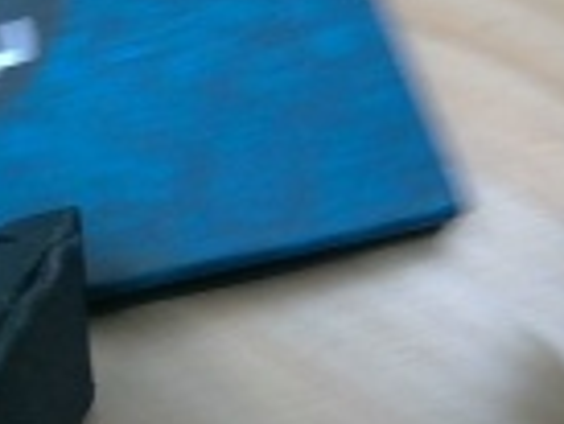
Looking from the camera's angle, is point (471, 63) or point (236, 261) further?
point (471, 63)

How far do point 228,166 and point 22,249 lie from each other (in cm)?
2.7

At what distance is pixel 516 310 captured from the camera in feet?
0.376

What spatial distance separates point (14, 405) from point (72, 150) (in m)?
0.038

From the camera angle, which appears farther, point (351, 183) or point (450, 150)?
point (450, 150)

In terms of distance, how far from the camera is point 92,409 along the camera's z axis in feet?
0.343

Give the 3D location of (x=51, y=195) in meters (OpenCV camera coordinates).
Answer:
(-0.025, -0.002, 0.098)

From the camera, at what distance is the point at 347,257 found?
114 mm

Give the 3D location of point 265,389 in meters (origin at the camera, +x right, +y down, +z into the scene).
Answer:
(-0.002, 0.021, 0.107)

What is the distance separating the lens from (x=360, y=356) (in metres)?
0.110

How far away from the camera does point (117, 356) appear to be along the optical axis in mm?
108

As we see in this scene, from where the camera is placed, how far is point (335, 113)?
10.4 cm

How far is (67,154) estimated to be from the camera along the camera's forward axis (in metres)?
0.100

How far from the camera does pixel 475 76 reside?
0.131 metres

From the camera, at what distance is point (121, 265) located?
11.0 centimetres

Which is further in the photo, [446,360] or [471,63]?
[471,63]

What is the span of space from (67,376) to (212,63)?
0.143 feet

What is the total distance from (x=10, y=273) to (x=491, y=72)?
0.270ft

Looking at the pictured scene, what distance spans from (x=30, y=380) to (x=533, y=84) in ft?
0.290

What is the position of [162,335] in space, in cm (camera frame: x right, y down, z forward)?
(-1.5, 1.5, 10.9)
